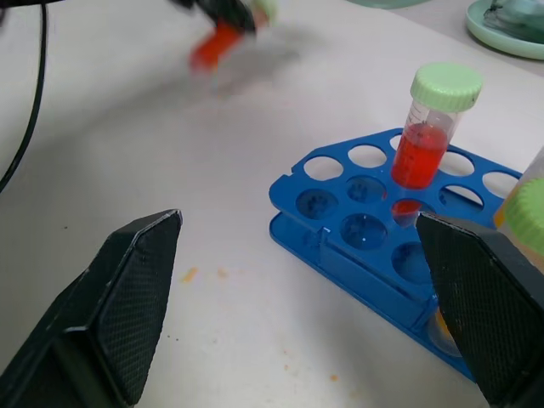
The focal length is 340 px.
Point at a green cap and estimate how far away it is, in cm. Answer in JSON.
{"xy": [446, 87], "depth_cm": 17.5}
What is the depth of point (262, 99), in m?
0.376
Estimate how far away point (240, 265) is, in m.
0.247
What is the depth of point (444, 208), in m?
0.218
